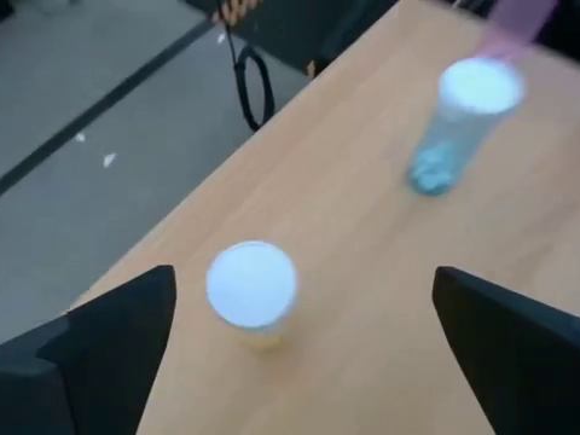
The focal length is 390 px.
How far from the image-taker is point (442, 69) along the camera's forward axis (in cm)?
22.5

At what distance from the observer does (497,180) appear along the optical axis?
193 millimetres

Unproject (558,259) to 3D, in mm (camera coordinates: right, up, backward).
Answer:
(115, -18, -174)

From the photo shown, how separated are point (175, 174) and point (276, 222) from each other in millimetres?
1259

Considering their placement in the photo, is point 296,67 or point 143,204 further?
point 296,67

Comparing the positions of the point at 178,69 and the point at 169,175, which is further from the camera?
the point at 178,69

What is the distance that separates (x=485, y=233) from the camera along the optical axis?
180 millimetres

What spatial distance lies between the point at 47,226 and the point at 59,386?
4.815ft

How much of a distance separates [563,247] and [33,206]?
5.065 ft

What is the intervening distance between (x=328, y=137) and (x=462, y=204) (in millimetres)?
73

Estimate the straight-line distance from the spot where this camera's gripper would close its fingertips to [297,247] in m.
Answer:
0.07

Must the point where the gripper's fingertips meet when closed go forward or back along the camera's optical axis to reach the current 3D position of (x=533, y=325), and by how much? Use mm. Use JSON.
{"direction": "back", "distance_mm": 36}

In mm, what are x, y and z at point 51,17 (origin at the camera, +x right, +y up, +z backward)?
(-1116, 936, -1757)

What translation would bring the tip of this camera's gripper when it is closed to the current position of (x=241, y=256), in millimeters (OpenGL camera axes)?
(-18, 9, -3)

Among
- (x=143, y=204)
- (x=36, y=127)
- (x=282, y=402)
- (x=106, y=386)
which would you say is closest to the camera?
(x=106, y=386)

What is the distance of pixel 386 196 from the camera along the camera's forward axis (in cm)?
19.0

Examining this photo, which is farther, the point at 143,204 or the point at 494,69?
the point at 143,204

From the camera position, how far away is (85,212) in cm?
131.0

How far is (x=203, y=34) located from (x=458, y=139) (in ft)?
5.75

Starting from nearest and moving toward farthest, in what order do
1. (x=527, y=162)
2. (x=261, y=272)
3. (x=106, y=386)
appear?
(x=106, y=386) < (x=261, y=272) < (x=527, y=162)

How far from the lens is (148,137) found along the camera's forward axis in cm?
144.4

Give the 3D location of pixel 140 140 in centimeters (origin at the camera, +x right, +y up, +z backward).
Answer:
(-56.0, 28.7, -143.6)

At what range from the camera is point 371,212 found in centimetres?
18.6

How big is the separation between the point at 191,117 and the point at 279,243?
4.607 feet

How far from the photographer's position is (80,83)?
1570 millimetres

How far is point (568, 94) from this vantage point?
0.706 ft

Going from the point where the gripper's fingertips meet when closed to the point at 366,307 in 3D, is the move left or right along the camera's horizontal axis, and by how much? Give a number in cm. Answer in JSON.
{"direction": "right", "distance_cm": 2.8}
